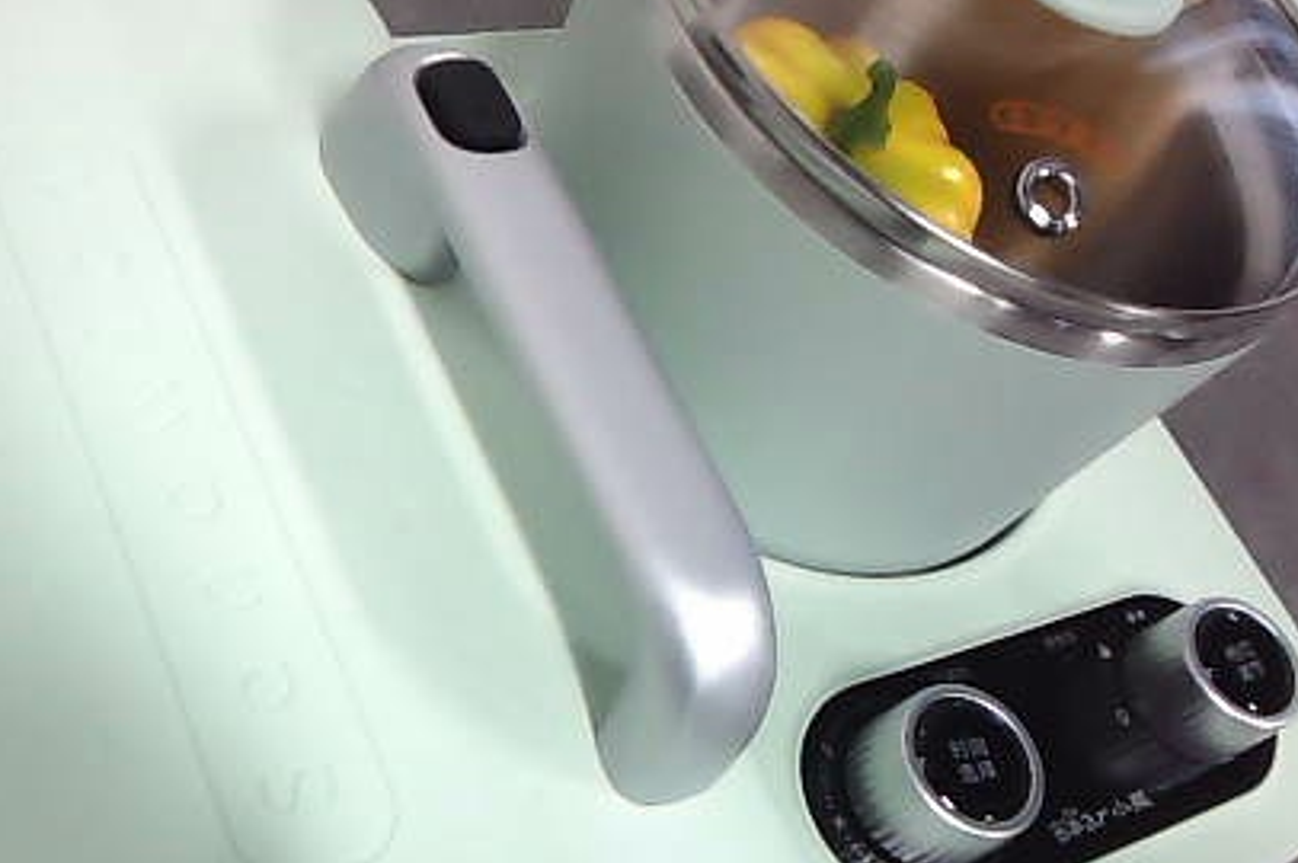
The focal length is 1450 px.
The span of the knob at x=941, y=771 from edge to edge is 3.9 cm.
The knob at x=941, y=771 has a depth from the camera of 28.2 cm.
